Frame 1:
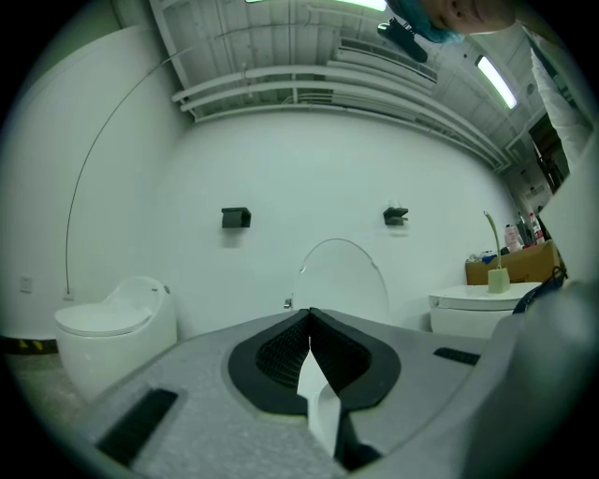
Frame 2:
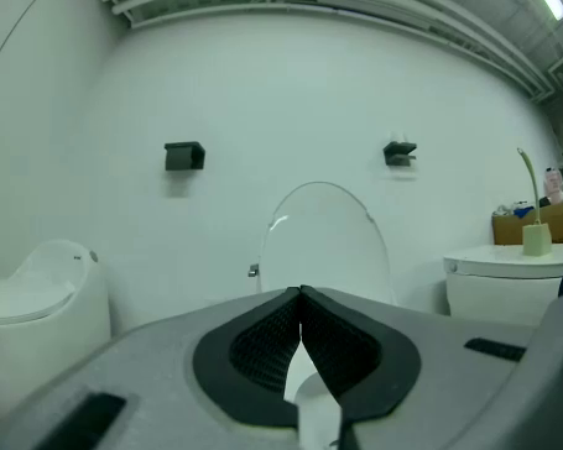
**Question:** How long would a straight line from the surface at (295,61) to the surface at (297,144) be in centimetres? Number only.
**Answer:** 65.9

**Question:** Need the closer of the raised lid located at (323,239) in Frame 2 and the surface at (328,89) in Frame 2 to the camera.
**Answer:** raised lid located at (323,239) in Frame 2

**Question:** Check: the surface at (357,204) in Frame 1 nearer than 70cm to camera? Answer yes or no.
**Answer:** no

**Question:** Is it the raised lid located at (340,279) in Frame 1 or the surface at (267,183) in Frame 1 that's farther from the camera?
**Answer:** surface at (267,183) in Frame 1

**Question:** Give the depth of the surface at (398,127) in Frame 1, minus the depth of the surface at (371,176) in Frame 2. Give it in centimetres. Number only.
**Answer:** 46.3

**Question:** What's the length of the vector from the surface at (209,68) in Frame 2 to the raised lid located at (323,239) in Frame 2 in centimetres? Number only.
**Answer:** 126.2

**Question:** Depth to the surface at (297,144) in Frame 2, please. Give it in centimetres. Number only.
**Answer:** 88.4

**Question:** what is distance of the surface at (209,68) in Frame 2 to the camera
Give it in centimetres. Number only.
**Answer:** 91.7

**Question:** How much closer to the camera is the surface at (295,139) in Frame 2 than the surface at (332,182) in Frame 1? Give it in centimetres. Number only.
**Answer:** 15.0

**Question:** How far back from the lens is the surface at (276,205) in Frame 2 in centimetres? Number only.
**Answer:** 85.3

